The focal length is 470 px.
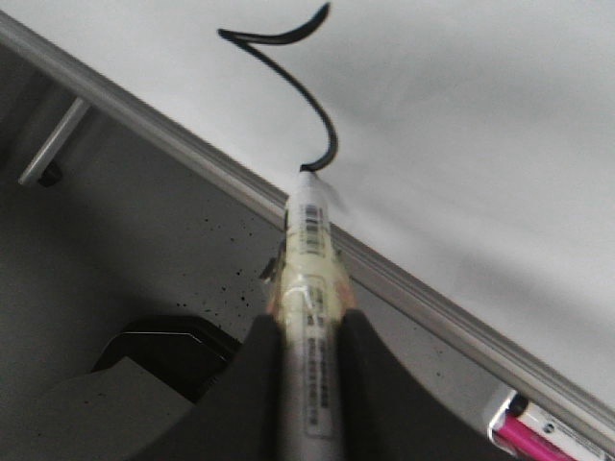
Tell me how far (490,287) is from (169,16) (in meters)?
0.145

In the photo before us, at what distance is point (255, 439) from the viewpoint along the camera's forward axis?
6.6 centimetres

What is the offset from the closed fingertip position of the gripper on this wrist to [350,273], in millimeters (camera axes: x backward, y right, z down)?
(-77, 15, -10)

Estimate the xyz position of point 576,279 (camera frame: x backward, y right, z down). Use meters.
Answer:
(-0.142, 0.079, 0.018)

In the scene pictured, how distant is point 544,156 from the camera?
123 mm

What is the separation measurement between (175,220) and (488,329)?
1010 mm

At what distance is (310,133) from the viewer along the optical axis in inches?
6.44

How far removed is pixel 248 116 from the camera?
0.575ft

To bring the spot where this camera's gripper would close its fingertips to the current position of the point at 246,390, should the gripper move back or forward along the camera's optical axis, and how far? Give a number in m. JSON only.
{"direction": "back", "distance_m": 0.037}

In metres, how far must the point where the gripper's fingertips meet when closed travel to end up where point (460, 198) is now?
0.066

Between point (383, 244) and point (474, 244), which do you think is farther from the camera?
point (383, 244)

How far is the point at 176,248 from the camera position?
1103mm

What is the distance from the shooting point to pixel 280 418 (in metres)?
0.091

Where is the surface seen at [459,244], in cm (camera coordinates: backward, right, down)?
(-15.9, 5.0, 0.8)

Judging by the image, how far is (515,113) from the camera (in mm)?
120

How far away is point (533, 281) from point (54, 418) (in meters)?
0.742

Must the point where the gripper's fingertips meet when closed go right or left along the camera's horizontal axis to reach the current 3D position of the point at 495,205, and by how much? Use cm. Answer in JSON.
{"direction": "right", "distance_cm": 5.4}

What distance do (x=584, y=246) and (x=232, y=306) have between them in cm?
98.7

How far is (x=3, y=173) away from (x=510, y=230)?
133.8 cm

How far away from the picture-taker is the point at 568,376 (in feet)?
0.561

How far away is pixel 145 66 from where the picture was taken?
189 millimetres

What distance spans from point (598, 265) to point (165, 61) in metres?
0.162

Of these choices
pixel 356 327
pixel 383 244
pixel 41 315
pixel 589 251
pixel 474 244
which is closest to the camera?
pixel 356 327

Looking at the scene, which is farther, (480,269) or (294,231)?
(480,269)

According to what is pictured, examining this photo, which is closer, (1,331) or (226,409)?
(226,409)

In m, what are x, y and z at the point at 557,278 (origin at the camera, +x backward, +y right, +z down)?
(-0.146, 0.076, 0.018)

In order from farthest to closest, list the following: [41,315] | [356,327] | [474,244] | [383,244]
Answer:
[41,315]
[383,244]
[474,244]
[356,327]
